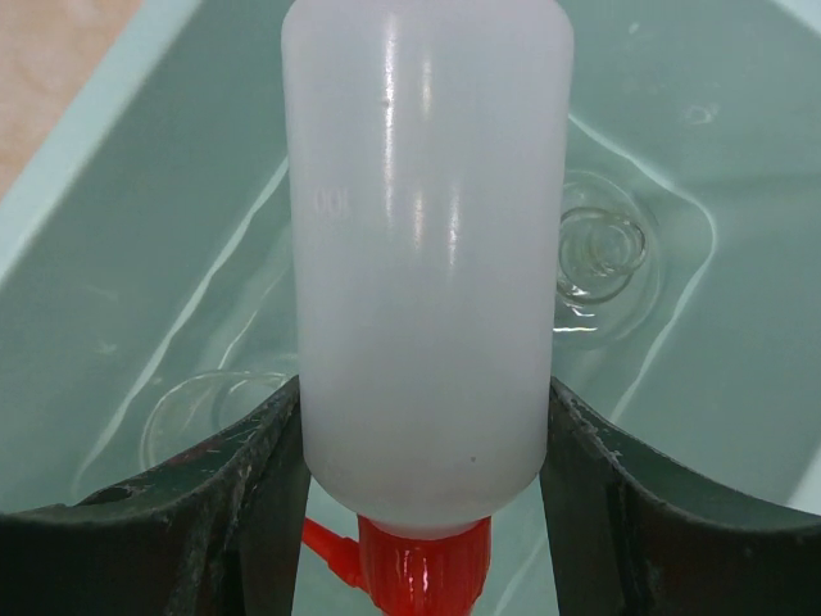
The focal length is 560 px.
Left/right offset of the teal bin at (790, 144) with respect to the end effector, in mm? right by 125 mm
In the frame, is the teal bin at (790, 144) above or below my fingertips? above
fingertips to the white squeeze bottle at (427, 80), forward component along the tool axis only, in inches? around 0.4 in
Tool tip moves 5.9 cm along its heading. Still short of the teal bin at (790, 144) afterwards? yes
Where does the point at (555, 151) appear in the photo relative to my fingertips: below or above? above
